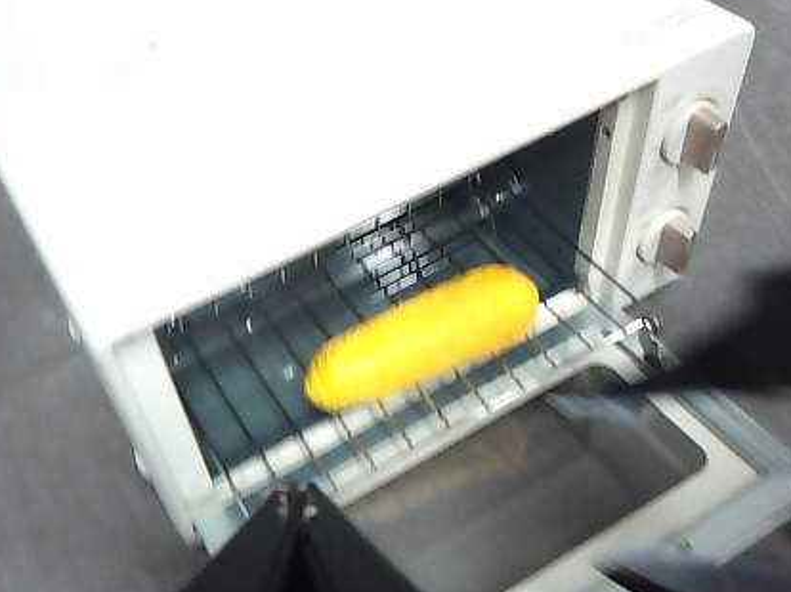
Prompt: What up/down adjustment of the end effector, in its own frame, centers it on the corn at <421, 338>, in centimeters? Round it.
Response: 9 centimeters down.

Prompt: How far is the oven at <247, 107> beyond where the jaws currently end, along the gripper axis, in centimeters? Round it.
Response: 34 centimeters.

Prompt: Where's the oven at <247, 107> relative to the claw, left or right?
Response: Left.

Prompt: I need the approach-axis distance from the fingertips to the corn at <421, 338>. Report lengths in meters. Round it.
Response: 0.31 meters.

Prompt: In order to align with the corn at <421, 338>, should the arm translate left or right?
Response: Right.

